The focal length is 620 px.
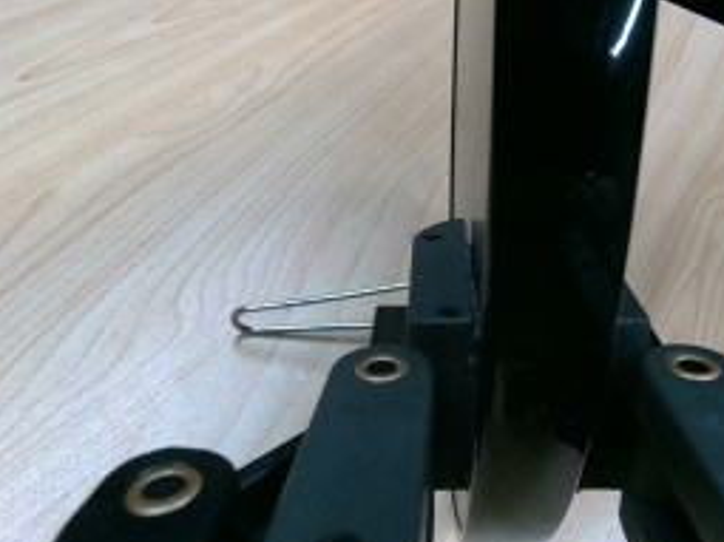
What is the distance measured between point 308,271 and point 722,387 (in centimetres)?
18.2

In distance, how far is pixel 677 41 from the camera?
1.333 ft

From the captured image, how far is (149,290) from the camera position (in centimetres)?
22.5

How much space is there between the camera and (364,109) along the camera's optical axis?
0.309 m

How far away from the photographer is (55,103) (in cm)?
28.6

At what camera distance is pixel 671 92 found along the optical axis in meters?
0.359

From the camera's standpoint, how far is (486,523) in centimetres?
8.5

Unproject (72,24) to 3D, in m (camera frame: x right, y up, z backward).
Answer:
(-0.139, 0.120, -0.327)

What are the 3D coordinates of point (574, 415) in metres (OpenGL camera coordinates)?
(0.027, -0.018, -0.074)

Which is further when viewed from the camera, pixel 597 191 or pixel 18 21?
pixel 18 21

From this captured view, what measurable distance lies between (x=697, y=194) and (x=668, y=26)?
0.190m

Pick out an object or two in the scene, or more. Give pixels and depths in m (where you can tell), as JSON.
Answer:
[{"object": "thin bent wire", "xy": [316, 299]}, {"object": "plate", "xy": [552, 163], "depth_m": 0.062}]

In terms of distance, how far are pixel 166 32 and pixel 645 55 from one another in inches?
12.52

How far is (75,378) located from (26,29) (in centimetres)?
20.0

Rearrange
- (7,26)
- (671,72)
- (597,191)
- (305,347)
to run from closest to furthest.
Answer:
(597,191) → (305,347) → (7,26) → (671,72)

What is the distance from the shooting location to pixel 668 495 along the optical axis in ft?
0.227

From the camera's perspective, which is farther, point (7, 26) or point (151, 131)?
point (7, 26)

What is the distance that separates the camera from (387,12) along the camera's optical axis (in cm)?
37.6
